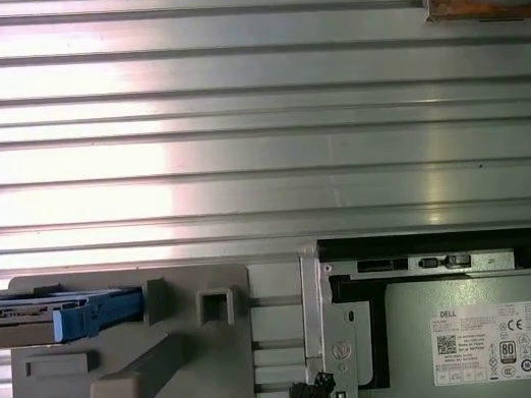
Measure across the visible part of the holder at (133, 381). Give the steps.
Real size ≈ 21.8 cm
Edges: (12, 382), (254, 365)
Apparent size = sqrt((254 - 12)^2 + (382 - 365)^2) = 243 px
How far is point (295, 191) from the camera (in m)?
0.378
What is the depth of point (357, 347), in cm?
20.6
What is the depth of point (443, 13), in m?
0.374
